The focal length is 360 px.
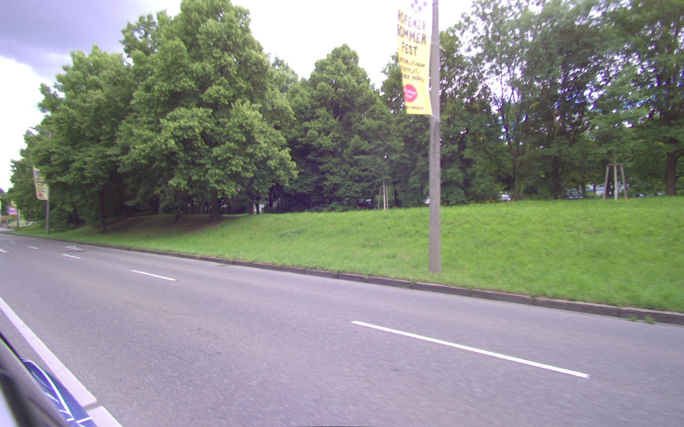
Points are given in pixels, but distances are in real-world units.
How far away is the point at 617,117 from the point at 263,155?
2048cm

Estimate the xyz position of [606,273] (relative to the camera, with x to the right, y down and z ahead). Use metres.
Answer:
(5.54, 1.22, 7.29)

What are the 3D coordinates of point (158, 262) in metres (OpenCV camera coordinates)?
(-7.17, 1.95, 14.28)

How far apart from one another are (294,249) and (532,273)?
8954mm

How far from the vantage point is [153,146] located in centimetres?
2061

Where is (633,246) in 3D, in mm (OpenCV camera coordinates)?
(7330, 807, 8772)

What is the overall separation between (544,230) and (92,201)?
40875mm

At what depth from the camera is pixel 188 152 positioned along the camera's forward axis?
70.1 ft

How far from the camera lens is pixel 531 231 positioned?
35.0 feet

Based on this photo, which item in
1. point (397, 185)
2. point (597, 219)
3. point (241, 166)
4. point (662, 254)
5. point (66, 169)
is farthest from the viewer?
point (397, 185)

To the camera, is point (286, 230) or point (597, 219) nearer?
point (597, 219)

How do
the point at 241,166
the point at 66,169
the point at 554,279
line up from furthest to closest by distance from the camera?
1. the point at 66,169
2. the point at 241,166
3. the point at 554,279

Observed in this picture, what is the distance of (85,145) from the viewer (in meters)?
30.5

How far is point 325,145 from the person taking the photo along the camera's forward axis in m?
33.9

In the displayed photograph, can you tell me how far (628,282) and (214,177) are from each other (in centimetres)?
2028

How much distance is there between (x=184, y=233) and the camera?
83.0ft

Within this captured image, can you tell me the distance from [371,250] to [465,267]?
395cm

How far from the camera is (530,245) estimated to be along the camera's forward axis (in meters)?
9.66

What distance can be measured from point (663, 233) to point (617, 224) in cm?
123

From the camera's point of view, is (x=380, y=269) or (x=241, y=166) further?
(x=241, y=166)

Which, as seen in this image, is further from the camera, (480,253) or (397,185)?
(397,185)

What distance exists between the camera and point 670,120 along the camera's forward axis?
2691cm

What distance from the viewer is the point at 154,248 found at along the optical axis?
1819 cm
